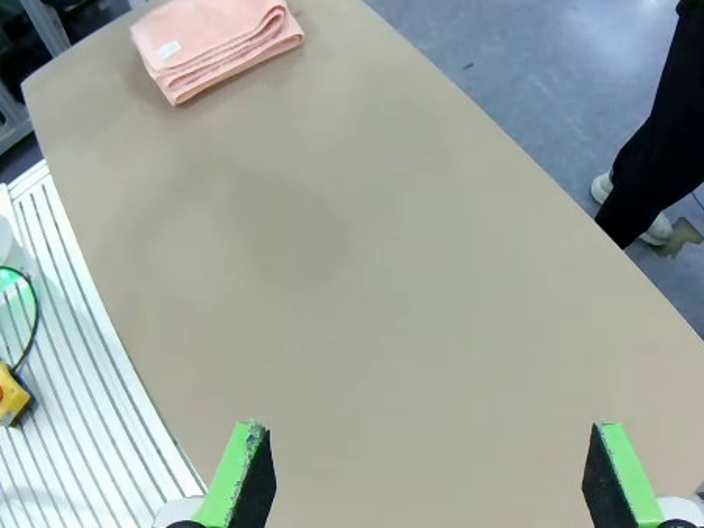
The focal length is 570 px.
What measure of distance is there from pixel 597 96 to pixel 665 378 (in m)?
1.553

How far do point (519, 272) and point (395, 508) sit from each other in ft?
1.063

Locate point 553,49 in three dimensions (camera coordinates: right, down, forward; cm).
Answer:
(76.2, -84.0, 198.1)

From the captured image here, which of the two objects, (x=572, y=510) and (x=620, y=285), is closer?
(x=572, y=510)

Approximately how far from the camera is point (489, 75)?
1945mm

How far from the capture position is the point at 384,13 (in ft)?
6.967

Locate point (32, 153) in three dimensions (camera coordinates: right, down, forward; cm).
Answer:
(-133.3, -45.4, 205.3)

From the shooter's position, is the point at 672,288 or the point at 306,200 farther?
the point at 672,288

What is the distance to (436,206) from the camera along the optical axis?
0.733 m

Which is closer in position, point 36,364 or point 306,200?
point 306,200

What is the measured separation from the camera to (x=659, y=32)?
1987mm

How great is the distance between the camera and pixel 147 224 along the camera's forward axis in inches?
30.03

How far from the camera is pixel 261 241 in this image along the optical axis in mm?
734

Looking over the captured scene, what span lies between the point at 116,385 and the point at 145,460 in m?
0.129

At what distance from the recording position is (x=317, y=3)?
3.034 ft

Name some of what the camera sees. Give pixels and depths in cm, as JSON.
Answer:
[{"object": "towel", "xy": [217, 32], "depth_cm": 88.5}]

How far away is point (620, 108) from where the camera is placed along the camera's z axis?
183.4 centimetres

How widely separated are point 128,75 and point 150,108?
0.346ft
